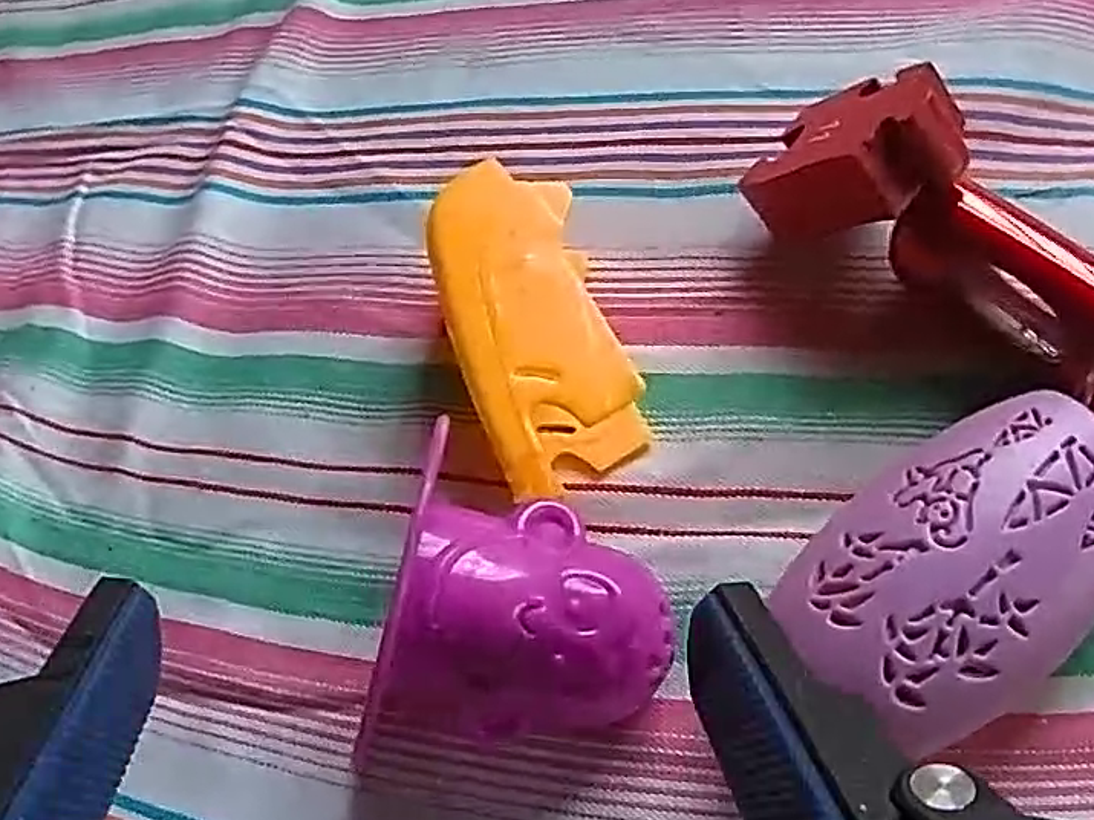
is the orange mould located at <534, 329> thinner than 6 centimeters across yes
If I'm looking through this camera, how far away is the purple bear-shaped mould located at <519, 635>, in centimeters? about 12.4 centimeters
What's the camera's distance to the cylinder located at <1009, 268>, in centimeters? about 14.2 centimeters
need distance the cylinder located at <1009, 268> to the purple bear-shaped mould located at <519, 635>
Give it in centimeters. about 10.6 centimeters
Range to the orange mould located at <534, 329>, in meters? about 0.165 meters
